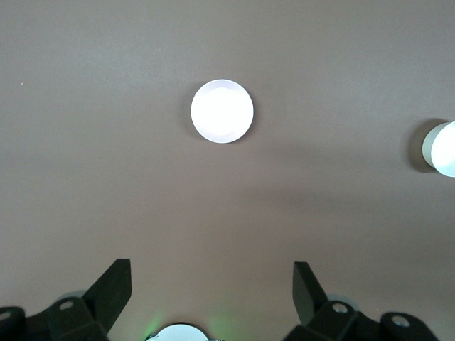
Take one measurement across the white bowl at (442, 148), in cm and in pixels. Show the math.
True size ≈ 9.7 cm
Opposite edges: (438, 125), (438, 172)
Size in the image = 172 − 125 = 47 px
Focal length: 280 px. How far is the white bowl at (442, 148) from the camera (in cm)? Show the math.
Distance = focal length × true size ÷ size in the image = 280 × 9.7 ÷ 47 = 57.8 cm
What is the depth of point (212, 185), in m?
0.606
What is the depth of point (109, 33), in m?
0.532
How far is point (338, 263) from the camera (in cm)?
65.1
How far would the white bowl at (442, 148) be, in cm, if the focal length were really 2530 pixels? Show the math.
Distance = focal length × true size ÷ size in the image = 2530 × 9.7 ÷ 47 = 522.1 cm
